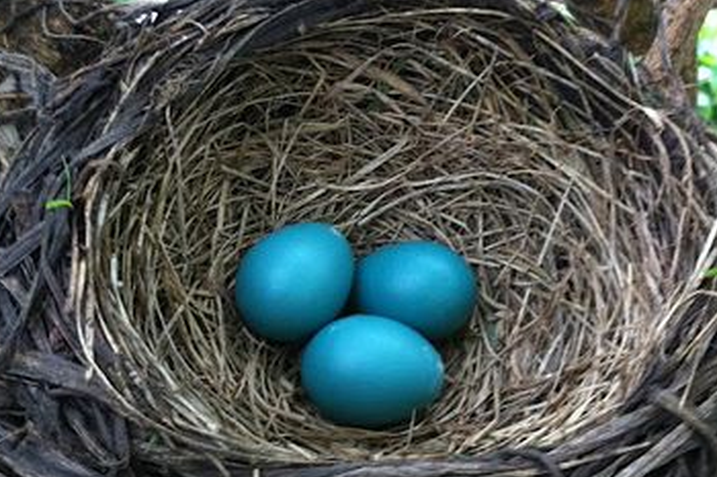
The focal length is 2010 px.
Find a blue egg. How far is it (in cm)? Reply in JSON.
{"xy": [371, 371], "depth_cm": 42.2}
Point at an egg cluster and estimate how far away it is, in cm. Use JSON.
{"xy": [357, 318], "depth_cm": 43.7}
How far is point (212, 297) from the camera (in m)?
0.437
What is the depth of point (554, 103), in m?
0.426
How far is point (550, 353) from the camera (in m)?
0.431
